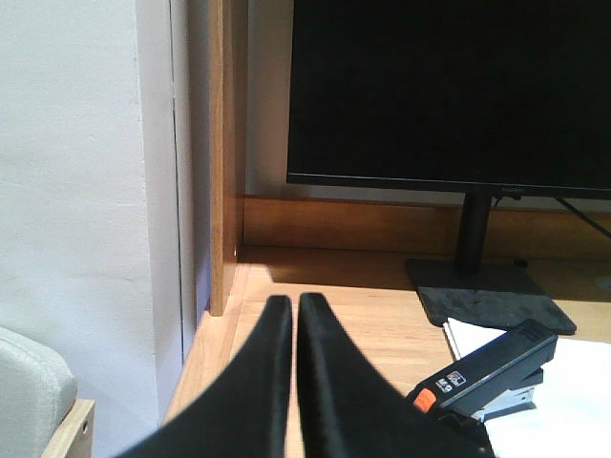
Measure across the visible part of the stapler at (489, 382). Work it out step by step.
True span ≈ 6.5 cm
Opposite edges: (472, 352), (508, 413)
Span in the image = √((508 - 472)² + (413 - 352)²) = 71 px
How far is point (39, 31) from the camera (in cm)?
45.5
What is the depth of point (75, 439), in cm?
49.3
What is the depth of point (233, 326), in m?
0.54
